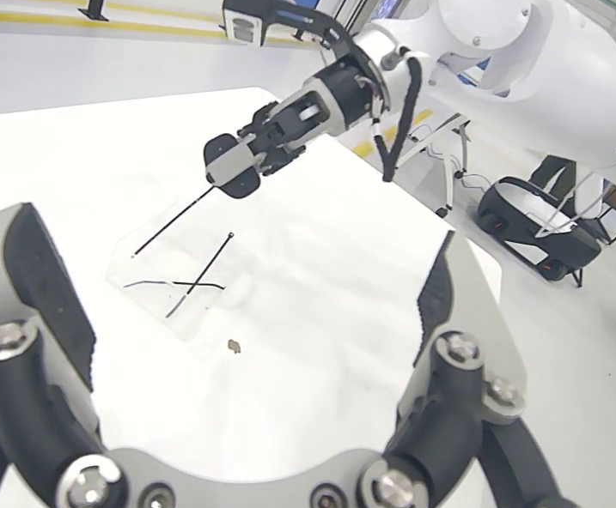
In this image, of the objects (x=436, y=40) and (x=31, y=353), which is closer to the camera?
(x=31, y=353)

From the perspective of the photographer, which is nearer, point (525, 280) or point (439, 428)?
point (439, 428)

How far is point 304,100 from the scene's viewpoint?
0.31 meters

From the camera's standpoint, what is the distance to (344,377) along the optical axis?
394 millimetres

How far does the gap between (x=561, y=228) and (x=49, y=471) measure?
112.79 inches

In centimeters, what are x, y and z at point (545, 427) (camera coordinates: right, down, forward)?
(88.0, 64.8, 169.6)

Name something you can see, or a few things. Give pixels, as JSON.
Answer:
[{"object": "zip tie", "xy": [172, 220]}]

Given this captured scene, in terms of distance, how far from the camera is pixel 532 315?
2.30 m

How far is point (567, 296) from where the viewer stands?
2682mm

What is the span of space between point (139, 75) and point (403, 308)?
198.0 centimetres

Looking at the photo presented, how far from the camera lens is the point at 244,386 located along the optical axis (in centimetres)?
32.8

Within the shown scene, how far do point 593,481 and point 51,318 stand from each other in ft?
6.62

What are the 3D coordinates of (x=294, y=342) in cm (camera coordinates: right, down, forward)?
(-1.3, 8.2, 39.2)

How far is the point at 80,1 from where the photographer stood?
6.565ft

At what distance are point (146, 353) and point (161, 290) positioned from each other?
0.06 m

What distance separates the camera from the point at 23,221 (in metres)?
0.09

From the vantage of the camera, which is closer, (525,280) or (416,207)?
(416,207)

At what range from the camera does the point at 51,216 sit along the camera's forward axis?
1.083ft
